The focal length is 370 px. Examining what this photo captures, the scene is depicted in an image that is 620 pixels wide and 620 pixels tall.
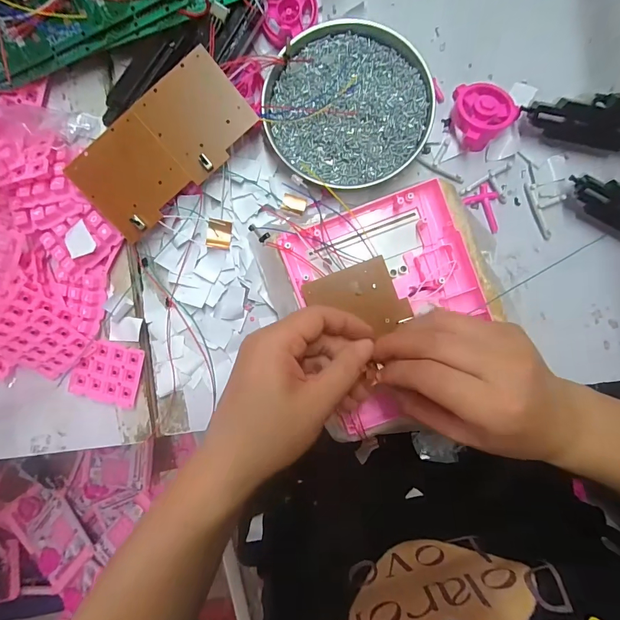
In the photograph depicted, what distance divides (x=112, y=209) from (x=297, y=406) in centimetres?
22.2

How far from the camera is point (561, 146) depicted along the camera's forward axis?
0.314 metres

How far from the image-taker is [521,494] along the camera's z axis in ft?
1.094

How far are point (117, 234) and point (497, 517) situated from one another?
0.422 meters

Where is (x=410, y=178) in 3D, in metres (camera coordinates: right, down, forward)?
(0.088, -0.116, 0.323)

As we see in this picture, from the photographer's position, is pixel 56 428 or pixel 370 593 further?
pixel 56 428

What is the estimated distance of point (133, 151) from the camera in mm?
288

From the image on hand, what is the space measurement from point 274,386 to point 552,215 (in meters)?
0.282

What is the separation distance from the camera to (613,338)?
1.039 ft

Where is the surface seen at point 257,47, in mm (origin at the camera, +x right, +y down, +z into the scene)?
(-47, -231, 324)

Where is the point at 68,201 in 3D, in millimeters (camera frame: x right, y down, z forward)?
(-194, -87, 295)

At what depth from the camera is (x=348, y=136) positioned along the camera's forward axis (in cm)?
31.3

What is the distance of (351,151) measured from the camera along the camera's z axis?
314 mm

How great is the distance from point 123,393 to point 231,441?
158mm

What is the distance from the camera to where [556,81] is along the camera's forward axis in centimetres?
31.3

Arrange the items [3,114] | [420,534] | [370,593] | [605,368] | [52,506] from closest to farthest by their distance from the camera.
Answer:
[370,593], [3,114], [605,368], [420,534], [52,506]

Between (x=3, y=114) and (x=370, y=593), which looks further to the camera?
(x=3, y=114)

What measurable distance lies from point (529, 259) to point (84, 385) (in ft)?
1.306

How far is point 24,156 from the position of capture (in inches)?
11.34

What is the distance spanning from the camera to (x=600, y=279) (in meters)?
0.316

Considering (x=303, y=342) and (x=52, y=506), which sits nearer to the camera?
(x=303, y=342)

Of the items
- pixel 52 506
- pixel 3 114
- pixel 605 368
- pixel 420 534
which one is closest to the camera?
pixel 3 114

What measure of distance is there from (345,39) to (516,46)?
0.149 m
